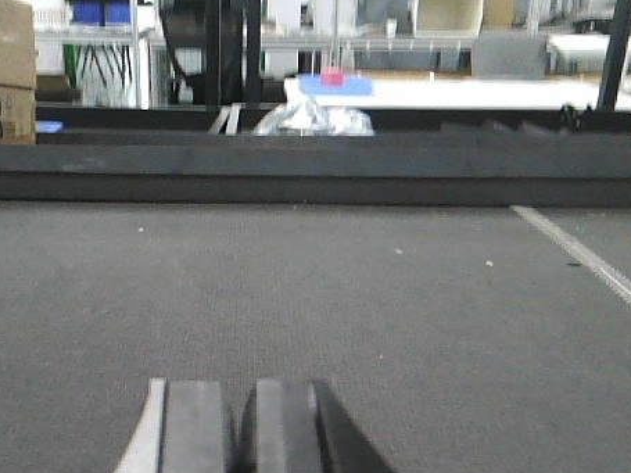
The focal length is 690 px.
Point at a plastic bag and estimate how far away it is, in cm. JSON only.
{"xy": [304, 119], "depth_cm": 157.4}
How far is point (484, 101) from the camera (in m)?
1.896
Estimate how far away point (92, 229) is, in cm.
82.0
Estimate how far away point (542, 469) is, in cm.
41.6
